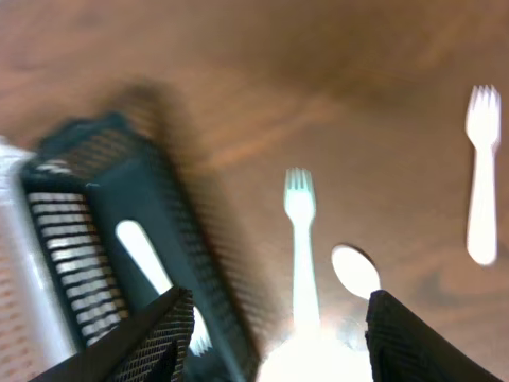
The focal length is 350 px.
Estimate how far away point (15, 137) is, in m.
0.42
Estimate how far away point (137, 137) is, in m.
0.32
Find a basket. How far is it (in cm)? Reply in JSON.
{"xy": [6, 340], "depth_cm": 35.7}
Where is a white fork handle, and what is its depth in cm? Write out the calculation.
Location: (483, 226)
Endpoints: (481, 149), (481, 264)
Apparent span = 264 − 149 = 115 px
Actual span ≈ 10.9 cm
Depth = focal length × actual span / apparent span = 350 × 10.9 / 115 = 33.2 cm
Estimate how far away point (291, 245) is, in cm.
35.1
